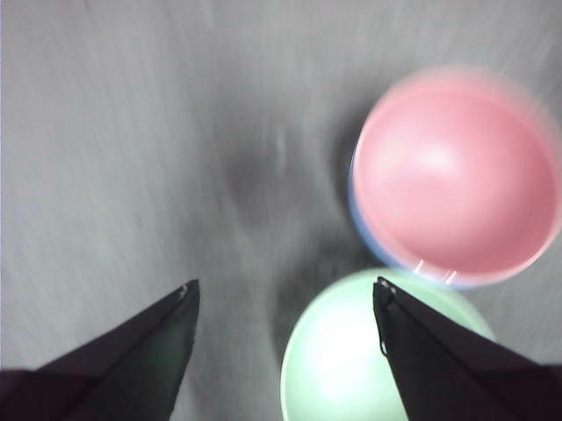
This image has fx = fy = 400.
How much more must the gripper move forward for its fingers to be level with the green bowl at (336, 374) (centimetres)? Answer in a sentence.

Along the gripper's pointing direction, the green bowl at (336, 374) lies ahead of the fingertips by 14.3 cm.

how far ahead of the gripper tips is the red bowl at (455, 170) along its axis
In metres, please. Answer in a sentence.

Counting only the direction the gripper points, the red bowl at (455, 170) is ahead of the jaw tips by 0.238 m.

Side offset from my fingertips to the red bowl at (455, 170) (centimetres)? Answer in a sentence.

For the fingers to line up with the red bowl at (455, 170), the hand should shift 15.2 cm right.

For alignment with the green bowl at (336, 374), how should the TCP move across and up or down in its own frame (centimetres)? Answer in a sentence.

The sideways and vertical offset from the gripper's axis to the green bowl at (336, 374) is 4.0 cm right and 16.7 cm down.

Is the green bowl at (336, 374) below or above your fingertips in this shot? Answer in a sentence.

The green bowl at (336, 374) appears below the fingertips in the shot.

